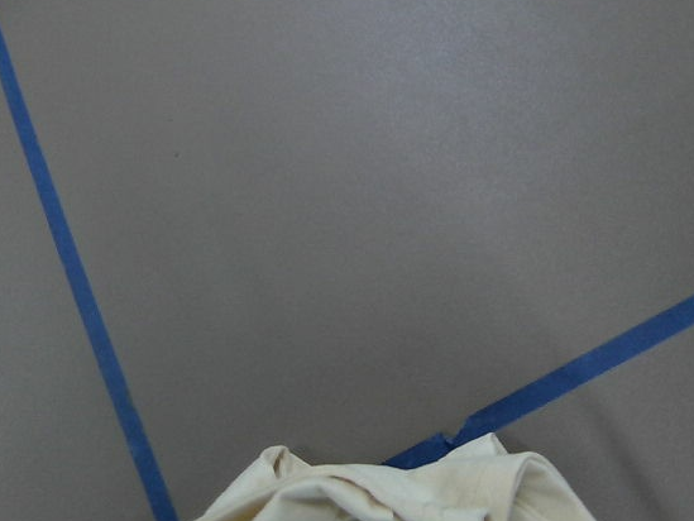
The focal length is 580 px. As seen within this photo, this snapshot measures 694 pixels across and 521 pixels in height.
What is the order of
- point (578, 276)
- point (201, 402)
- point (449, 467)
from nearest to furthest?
1. point (449, 467)
2. point (578, 276)
3. point (201, 402)

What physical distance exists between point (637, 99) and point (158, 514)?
285 millimetres

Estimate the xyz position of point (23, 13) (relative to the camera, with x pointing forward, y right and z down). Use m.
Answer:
(0.355, -0.198, -0.151)

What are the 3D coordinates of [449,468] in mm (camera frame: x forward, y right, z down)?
(221, 38, 78)

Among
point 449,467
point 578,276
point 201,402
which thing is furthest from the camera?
point 201,402

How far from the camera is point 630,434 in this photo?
23.1 centimetres

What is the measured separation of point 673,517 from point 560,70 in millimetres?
194

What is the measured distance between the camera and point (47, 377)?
29.6 centimetres

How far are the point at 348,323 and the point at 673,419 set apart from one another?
137 millimetres

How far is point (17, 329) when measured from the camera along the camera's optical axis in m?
0.307

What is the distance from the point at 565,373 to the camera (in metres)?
0.242

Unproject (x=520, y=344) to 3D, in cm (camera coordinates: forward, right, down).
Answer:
(24.8, 7.4, 3.6)

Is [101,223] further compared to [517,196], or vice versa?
[101,223]

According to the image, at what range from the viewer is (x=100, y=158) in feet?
1.045

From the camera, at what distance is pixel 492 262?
0.847 ft

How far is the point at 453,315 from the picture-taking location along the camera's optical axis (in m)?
0.257

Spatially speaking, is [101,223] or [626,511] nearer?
[626,511]

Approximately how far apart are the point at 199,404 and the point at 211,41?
192 mm

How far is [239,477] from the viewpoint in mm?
259

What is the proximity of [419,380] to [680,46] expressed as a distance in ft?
0.628

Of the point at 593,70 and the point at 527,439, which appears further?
the point at 593,70

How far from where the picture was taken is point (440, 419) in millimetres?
249

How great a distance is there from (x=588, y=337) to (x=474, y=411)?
0.057 metres
